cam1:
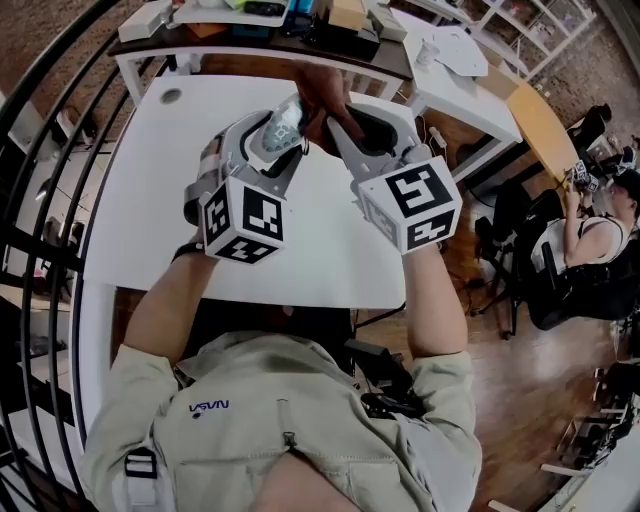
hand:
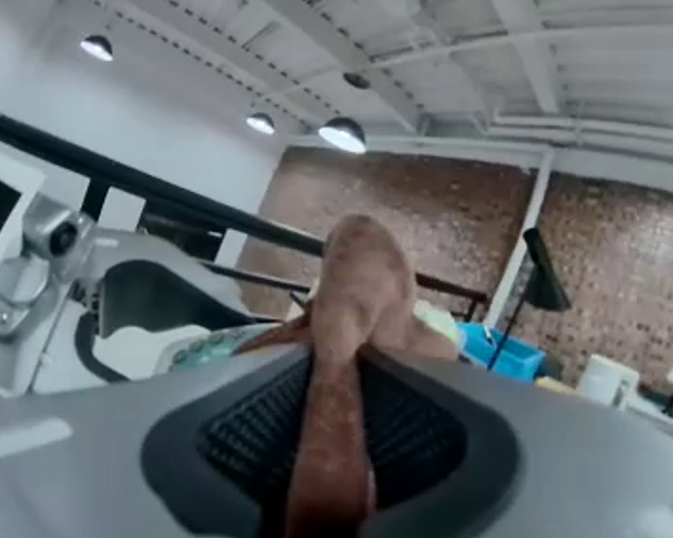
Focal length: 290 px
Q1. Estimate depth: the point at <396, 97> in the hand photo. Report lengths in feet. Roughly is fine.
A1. 10

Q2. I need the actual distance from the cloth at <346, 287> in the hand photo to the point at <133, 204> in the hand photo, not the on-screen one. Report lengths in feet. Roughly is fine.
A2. 18

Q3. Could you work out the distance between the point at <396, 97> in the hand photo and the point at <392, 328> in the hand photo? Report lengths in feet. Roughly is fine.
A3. 12

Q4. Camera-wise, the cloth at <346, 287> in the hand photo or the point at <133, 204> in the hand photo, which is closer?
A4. cloth at <346, 287> in the hand photo

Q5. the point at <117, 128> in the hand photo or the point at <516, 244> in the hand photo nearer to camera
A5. point at <516, 244> in the hand photo

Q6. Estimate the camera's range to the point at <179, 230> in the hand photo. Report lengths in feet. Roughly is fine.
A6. 16

